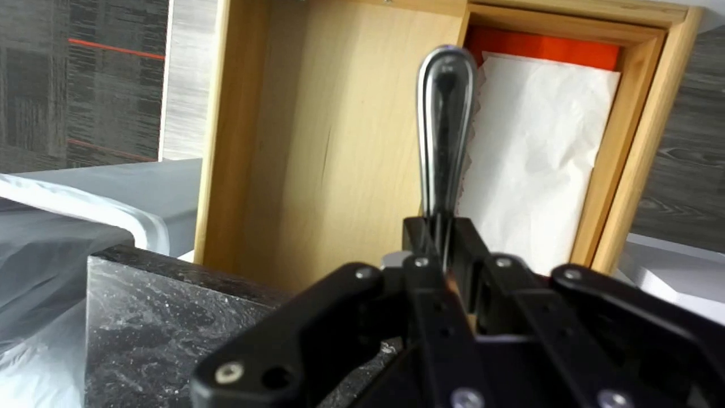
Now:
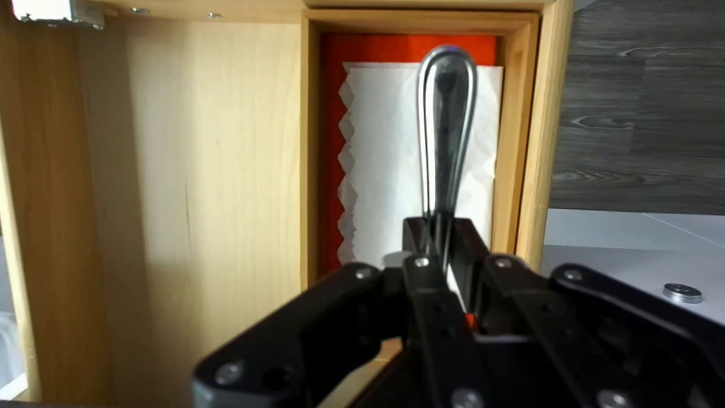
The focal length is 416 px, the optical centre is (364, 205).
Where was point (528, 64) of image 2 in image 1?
[647, 73]
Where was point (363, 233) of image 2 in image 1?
[470, 196]
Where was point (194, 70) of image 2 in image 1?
[356, 42]
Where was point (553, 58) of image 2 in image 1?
[671, 68]
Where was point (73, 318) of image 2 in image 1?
[227, 222]
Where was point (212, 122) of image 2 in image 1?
[361, 86]
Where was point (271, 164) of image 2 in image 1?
[401, 127]
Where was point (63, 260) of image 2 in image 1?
[231, 174]
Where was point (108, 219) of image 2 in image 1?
[262, 151]
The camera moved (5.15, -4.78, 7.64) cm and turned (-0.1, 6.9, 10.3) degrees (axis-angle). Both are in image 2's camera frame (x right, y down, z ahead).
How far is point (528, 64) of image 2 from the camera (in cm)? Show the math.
In image 1: (647, 73)
Lens distortion: small
Corrected for the turn = (647, 73) rotated by (0.1, -6.9, -10.3) degrees = (554, 40)
Disparity in x = 554 - 528 = 26 px
Pixels from centre = 554 - 364 = 190 px
Depth = (focal length * move right - pixels from centre * move ahead) / disparity = (416 * 5.15 - 190 * 7.64) / 26 = (2142.4 - 1451.6) / 26 = 690.8 / 26 = 26.6 cm
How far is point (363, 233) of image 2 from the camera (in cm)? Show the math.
In image 1: (470, 196)
Lens distortion: small
Corrected for the turn = (470, 196) rotated by (0.1, -6.9, -10.3) degrees = (415, 182)
Disparity in x = 415 - 363 = 52 px
Pixels from centre = 415 - 364 = 51 px
Depth = (focal length * move right - pixels from centre * move ahead) / disparity = (416 * 5.15 - 51 * 7.64) / 52 = (2142.4 - 389.64) / 52 = 1752.76 / 52 = 33.7 cm
